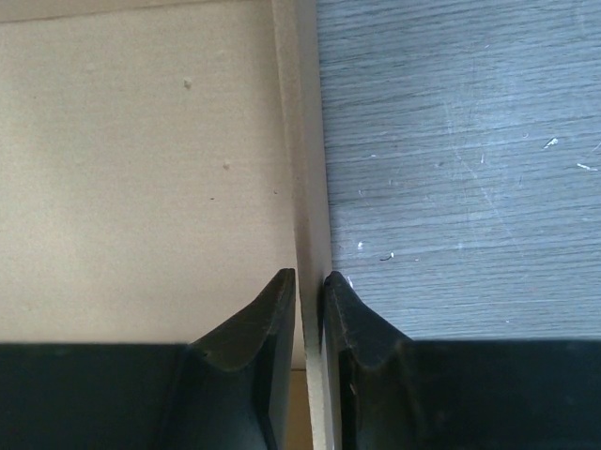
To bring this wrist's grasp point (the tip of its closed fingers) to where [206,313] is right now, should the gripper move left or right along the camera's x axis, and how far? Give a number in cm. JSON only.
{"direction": "left", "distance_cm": 5.0}

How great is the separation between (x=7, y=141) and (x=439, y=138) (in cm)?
18.6

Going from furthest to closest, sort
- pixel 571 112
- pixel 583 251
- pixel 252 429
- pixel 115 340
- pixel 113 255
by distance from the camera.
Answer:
pixel 115 340 → pixel 113 255 → pixel 583 251 → pixel 571 112 → pixel 252 429

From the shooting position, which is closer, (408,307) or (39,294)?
(408,307)

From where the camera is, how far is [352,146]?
16.4 centimetres

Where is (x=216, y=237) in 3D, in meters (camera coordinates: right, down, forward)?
(-0.038, 0.006, 0.189)

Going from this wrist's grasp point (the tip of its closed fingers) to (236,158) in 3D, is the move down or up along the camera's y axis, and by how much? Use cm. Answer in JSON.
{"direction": "up", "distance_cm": 4.8}

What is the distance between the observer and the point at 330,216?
0.178m

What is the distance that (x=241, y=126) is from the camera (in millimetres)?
165

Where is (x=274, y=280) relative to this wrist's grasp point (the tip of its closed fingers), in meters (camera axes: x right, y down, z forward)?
(-0.011, -0.002, -0.018)

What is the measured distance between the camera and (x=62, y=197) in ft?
0.627

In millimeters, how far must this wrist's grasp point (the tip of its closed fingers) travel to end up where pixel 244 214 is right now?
49

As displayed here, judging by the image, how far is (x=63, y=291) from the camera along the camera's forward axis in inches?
8.45

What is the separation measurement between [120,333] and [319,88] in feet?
0.545

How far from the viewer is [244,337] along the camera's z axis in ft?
0.279

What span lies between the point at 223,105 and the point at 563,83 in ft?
0.420

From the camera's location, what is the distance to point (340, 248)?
0.184 m

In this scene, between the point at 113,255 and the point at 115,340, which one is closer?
the point at 113,255

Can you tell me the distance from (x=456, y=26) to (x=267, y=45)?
0.068 metres

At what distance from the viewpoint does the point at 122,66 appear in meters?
0.161

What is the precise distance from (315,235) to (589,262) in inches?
5.01

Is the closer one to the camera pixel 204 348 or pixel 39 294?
pixel 204 348

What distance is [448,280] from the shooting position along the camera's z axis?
7.25 inches

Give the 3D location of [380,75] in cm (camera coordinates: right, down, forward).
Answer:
(3.0, -5.6, 15.2)

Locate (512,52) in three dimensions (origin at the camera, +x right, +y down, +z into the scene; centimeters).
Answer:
(7.6, -6.2, 14.2)

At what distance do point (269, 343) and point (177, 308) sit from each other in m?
0.141

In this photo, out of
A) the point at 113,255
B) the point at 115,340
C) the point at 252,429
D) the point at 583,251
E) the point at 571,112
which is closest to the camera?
the point at 252,429
